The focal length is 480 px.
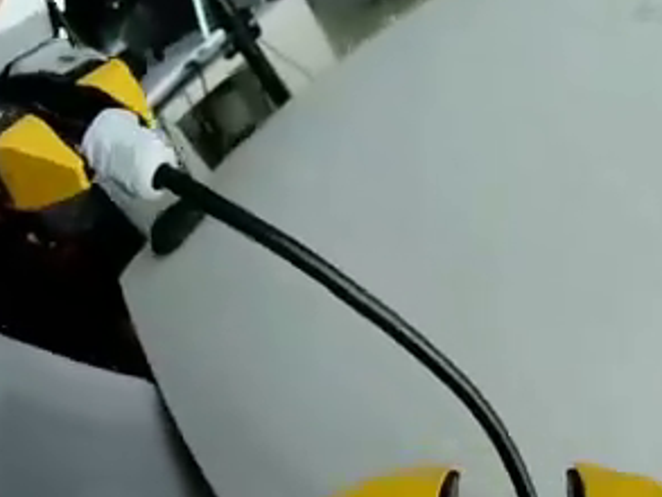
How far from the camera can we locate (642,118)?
0.912 feet

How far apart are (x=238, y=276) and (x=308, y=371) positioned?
153 millimetres

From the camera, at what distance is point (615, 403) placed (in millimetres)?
174

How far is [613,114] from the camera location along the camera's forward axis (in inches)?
11.72

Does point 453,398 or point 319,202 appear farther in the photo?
point 319,202

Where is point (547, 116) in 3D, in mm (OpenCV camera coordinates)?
(167, -107, 339)

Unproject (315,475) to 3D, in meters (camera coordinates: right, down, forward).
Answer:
(-0.016, 0.123, 0.243)

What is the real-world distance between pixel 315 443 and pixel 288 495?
0.035 m

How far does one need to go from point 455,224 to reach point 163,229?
37.7 cm

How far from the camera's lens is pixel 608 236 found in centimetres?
23.2

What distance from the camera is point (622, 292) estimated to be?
206 millimetres

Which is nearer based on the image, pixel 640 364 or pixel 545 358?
pixel 640 364

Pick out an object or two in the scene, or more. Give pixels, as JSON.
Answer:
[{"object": "cable", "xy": [362, 299]}, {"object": "gland", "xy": [136, 161]}]

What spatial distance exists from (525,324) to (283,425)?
0.516 feet

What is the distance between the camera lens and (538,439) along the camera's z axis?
0.610 ft

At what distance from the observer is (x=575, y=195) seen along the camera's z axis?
0.268 meters

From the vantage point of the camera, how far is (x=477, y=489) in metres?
0.188

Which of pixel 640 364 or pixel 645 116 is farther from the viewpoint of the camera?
pixel 645 116
